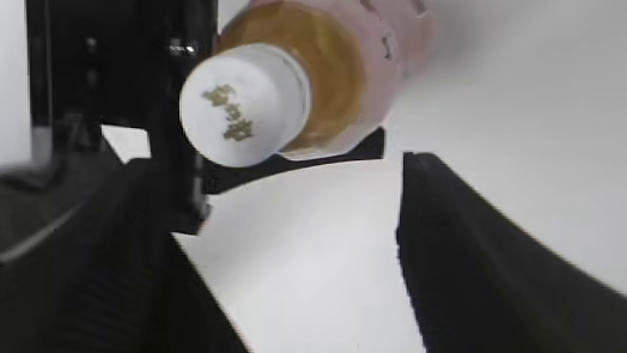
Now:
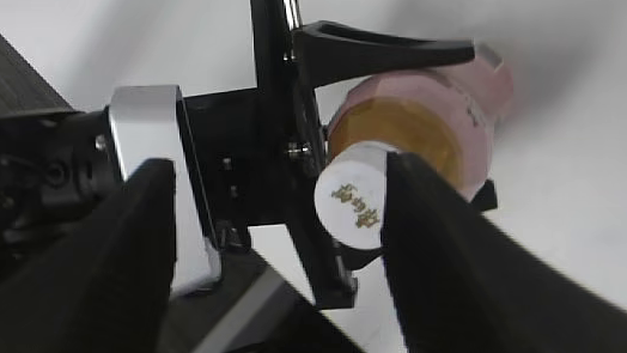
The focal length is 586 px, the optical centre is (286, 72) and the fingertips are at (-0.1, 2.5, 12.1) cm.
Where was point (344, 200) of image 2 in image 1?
[216, 103]
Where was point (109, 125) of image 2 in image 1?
out of view
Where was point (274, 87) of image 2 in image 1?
out of view
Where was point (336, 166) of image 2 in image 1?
[216, 62]
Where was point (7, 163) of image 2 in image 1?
out of view
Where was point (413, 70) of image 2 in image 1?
out of view
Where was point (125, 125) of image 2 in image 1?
out of view
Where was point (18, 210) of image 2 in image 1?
out of view
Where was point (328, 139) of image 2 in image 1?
[222, 38]
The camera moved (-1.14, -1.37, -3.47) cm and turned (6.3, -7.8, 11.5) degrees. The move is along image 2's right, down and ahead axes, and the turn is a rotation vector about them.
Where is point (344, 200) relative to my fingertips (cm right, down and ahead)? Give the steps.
Match in image 1: (216, 103)
Lens distortion: small
Corrected for the turn = (216, 103) rotated by (-6.3, 7.8, -11.5) degrees = (309, 173)
Disparity in x = 309 - 344 = -35 px
Pixels from centre = 309 - 286 = 23 px
Depth = (focal length × move right - pixels from centre × move ahead) / disparity = (586 × (-1.14) - 23 × (-3.47)) / (-35) = (-668.04 - (-79.81)) / (-35) = -588.23 / (-35) = 16.8 cm
Right of the camera = (x - centre x) × depth / focal length = (344 - 286) × 16.8 / 586 = 1.7 cm
Down from the camera = (y - centre y) × depth / focal length = (200 - 72) × 16.8 / 586 = 3.7 cm
Offset = (right, down, depth) - fingertips = (1.7, 3.7, 16.8) - (-0.1, 2.5, 12.1) = (1.8, 1.2, 4.7) cm
Between the fingers? no
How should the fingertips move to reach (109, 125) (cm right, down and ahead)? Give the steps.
Match in image 1: out of view, so can't triangulate
Depth ≈ 19.2 cm
Right of the camera = (x - centre x) × depth / focal length = (109 - 286) × 19.2 / 586 = -5.8 cm
Down from the camera = (y - centre y) × depth / focal length = (125 - 72) × 19.2 / 586 = 1.7 cm
Offset = (right, down, depth) - fingertips = (-5.8, 1.7, 19.2) - (-0.1, 2.5, 12.1) = (-5.7, -0.8, 7.1) cm
Between the fingers? no
